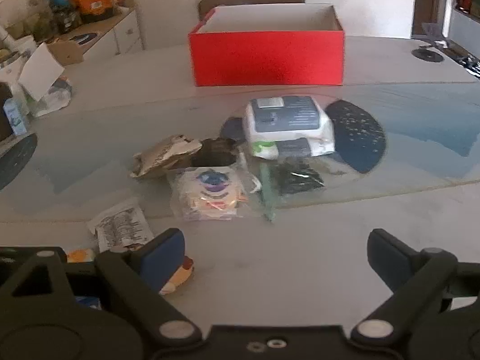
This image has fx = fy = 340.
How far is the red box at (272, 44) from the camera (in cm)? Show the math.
Actual size ≈ 27.5 cm
Opposite edges: (189, 45), (344, 44)
Size in pixels = sqrt((344 - 189)^2 + (45 - 44)^2) = 155 px
Depth = focal length * actual size / size in pixels = 340 * 27.5 / 155 = 60.3 cm
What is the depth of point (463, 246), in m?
0.314
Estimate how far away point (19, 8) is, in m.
0.794
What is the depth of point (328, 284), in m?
0.292
